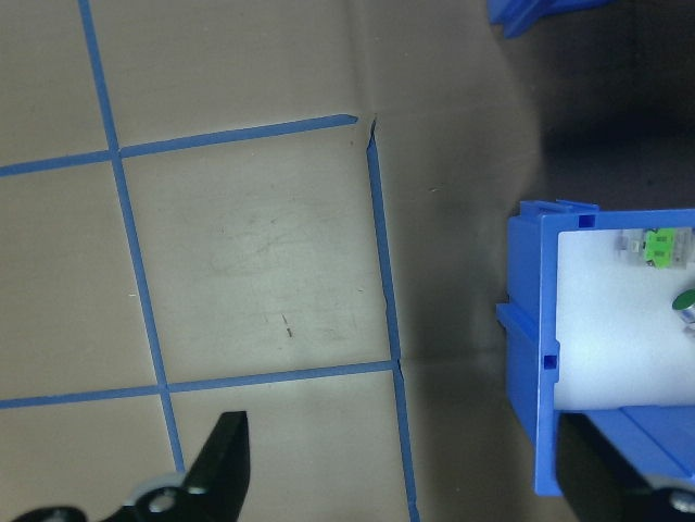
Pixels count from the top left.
> Report the depth value at the button box seen at 543,358.
Roughly 34.1 cm.
> Checking: how far is the spot at pixel 610,408 from my camera right now?
Roughly 46.4 cm.
> Is the spot at pixel 50,310 more than 100 cm from where the picture was taken?
No.
